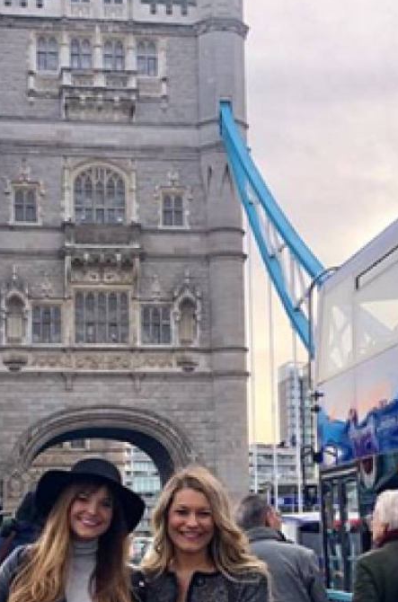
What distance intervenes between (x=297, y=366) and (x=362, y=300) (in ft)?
118

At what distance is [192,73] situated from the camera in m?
43.0

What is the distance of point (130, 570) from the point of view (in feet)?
8.47

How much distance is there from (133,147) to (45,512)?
39.2 m

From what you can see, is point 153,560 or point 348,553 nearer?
point 153,560

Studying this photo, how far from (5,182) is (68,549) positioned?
126 ft

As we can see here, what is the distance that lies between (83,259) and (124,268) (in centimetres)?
165

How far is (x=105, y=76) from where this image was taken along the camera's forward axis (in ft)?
137

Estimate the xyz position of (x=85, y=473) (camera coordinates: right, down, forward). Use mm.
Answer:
(-298, 450, 2588)

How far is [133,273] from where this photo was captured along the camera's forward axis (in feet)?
130

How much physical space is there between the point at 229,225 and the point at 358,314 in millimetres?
31050

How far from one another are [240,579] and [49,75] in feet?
134

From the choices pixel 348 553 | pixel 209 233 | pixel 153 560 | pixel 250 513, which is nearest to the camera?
pixel 153 560

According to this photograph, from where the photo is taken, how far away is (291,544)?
385 cm

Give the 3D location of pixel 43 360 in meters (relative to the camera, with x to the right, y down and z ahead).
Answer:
(-5.91, 2.28, 38.02)

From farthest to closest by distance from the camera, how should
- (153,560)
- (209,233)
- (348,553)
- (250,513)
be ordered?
(209,233) > (348,553) > (250,513) > (153,560)

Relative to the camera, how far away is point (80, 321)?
39.0m

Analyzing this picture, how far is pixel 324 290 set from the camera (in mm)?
10359

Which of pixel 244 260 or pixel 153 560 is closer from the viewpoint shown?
pixel 153 560

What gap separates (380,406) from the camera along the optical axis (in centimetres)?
859

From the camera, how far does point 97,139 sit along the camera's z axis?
134 feet

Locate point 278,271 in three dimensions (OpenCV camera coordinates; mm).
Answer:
(3154, -1120, 40494)
